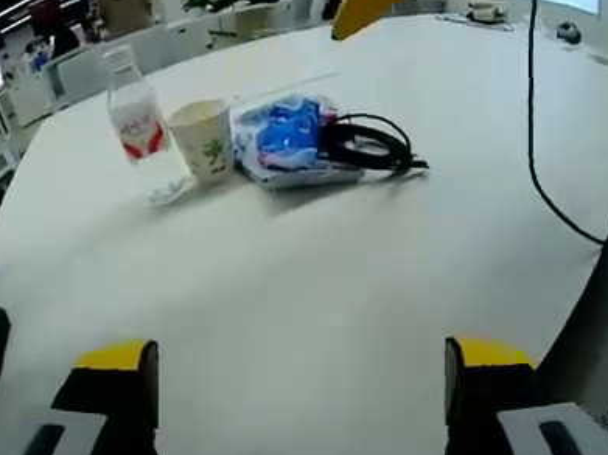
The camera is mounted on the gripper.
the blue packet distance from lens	39 cm.
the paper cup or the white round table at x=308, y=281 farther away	The paper cup.
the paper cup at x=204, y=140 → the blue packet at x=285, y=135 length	10 cm.
